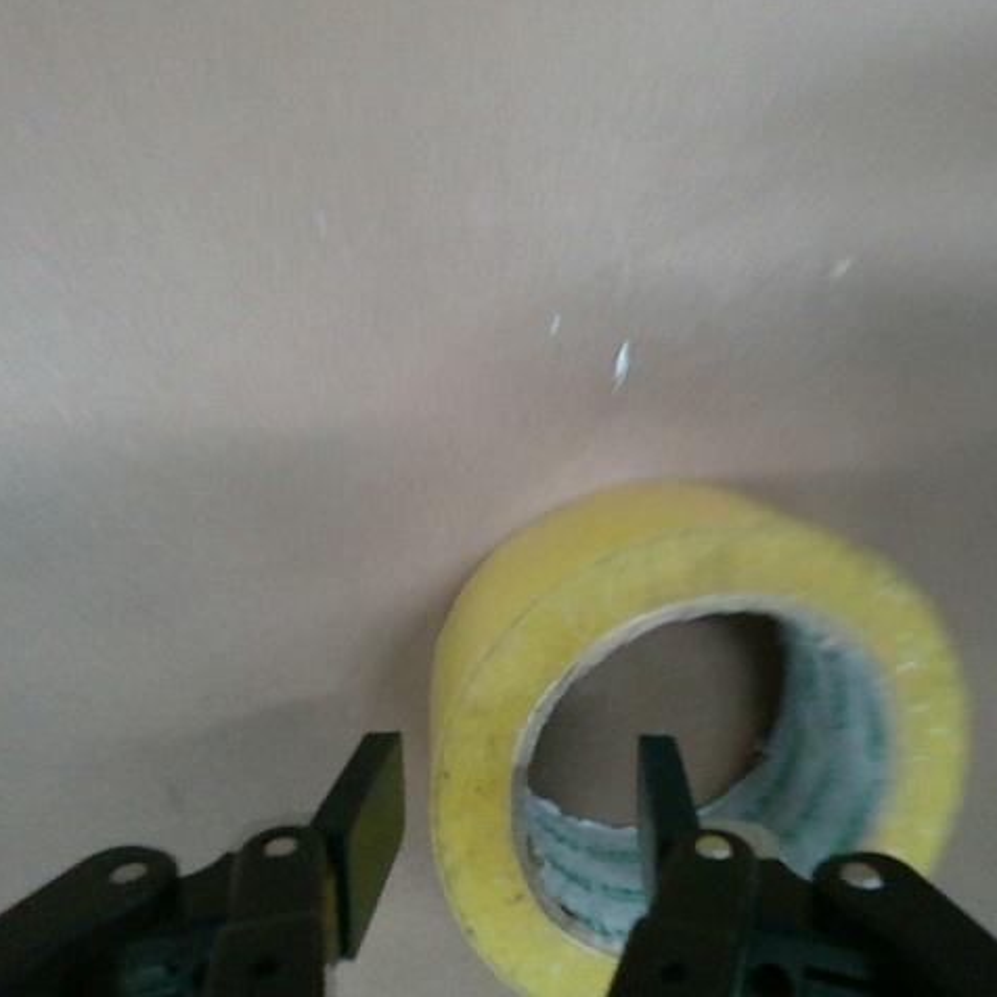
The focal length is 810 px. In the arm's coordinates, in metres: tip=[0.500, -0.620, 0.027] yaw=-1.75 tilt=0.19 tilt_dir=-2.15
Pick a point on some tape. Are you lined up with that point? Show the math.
Tape: pixel (698, 685)
Going straight down, the gripper lands at: (516, 810)
Offset right in the image ≈ 0.047 m
Offset up in the image ≈ 0.012 m
Image right, in the arm's axes = (cos(yaw), sin(yaw)) = (cos(-1.75), sin(-1.75)) = (-0.178, -0.984)
Image up, in the arm's axes = (-sin(yaw), cos(yaw)) = (0.984, -0.178)
Move = offset right × image right + offset up × image up = 0.047 × (-0.178, -0.984) + 0.012 × (0.984, -0.178) = (0.003, -0.048) m
Target = tip + move = (0.500, -0.620) + (0.003, -0.048) = (0.503, -0.668) m
Length of the move = √(0.003² + (-0.048)²) = 0.048 m
Lined up (within 0.02 m)? 0.048 ≥ 0.02, so no
